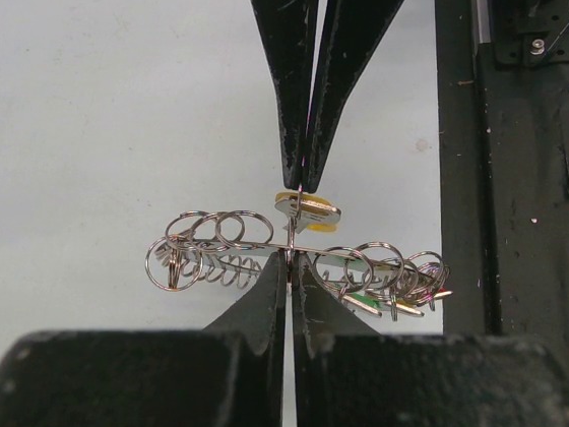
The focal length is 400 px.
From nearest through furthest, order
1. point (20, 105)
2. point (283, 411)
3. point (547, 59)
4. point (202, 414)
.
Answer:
point (202, 414)
point (283, 411)
point (547, 59)
point (20, 105)

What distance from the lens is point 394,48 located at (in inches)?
16.24

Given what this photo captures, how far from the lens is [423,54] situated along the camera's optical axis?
0.40m

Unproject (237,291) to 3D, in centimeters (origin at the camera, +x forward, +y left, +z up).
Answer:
(36.5, 4.3, -7.1)

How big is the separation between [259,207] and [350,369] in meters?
0.35

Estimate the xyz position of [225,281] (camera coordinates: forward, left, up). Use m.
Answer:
(0.371, 0.055, -0.063)

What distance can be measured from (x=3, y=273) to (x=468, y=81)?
52.6 centimetres

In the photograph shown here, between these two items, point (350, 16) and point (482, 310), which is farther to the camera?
point (482, 310)

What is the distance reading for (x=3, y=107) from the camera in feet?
1.70

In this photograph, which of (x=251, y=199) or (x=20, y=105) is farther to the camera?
(x=20, y=105)

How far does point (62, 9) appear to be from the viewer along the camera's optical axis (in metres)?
0.56

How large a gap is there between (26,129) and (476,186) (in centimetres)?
51.7

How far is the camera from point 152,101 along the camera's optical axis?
1.516 ft

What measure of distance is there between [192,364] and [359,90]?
15.92 inches

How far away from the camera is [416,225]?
13.70 inches

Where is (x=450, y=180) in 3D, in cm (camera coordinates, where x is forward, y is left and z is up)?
(35.7, -15.1, 3.0)

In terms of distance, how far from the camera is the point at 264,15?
0.326 feet

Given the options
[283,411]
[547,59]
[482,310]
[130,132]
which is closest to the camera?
[283,411]

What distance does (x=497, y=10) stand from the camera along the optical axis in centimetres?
38.4

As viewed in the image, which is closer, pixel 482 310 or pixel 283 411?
pixel 283 411

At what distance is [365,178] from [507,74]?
16.8 cm

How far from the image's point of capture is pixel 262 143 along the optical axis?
409 mm

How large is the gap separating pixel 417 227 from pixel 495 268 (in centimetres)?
7.1
